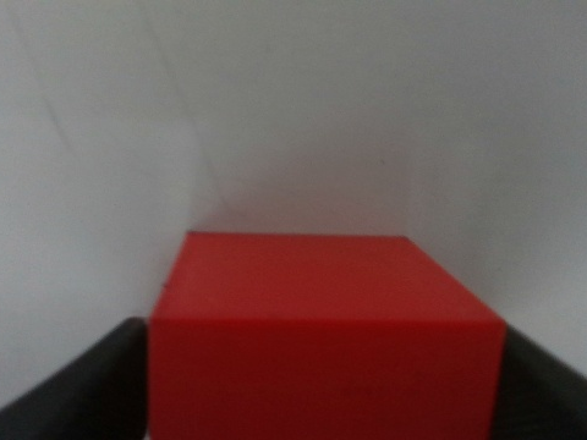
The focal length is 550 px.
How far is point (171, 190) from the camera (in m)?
0.12
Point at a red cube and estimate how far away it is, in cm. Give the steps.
Position in the image: (324, 340)
Edge pixels: (149, 336), (504, 336)
Size in the image = 504 - 149 = 355 px
Real size ~ 5.9 cm
Depth = focal length * real size / size in the image = 550 * 5.9 / 355 = 9.1 cm
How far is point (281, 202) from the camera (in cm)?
12.6
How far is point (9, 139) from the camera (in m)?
0.12
